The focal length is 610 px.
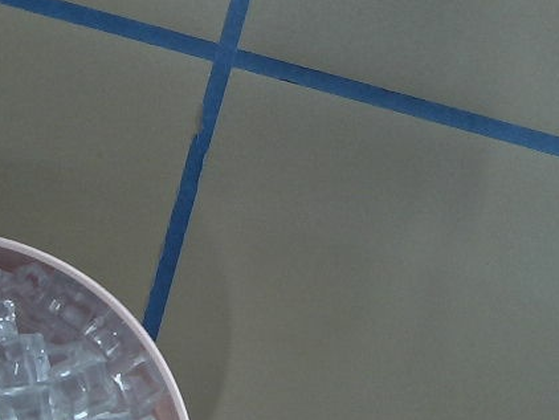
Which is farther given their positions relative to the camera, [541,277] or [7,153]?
[541,277]

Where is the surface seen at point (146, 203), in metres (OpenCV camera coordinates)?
(-0.072, -0.004, 0.327)

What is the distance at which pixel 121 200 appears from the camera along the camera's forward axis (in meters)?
0.326

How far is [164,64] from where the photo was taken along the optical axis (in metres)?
0.329

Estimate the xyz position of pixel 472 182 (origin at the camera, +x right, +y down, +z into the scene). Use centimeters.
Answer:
(10.3, -1.5, 34.2)

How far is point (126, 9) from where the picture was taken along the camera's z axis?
0.328m

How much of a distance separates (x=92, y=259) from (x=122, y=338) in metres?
0.083

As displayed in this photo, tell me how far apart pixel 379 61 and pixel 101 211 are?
6.68 inches

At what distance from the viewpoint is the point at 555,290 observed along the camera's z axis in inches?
13.58

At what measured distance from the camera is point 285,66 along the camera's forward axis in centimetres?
33.5

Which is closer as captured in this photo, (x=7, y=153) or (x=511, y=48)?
(x=7, y=153)

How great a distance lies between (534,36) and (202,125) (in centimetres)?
18.4

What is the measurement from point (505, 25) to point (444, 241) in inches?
4.72

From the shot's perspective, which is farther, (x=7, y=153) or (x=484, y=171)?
(x=484, y=171)

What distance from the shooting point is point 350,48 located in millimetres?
338

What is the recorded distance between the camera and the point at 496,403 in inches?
13.43

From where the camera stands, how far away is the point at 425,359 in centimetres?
33.8

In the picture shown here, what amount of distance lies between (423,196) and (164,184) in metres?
0.140

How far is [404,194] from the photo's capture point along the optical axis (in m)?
0.339

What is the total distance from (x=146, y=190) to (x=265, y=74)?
0.089 metres

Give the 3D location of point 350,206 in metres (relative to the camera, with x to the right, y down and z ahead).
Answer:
(0.038, -0.002, 0.336)
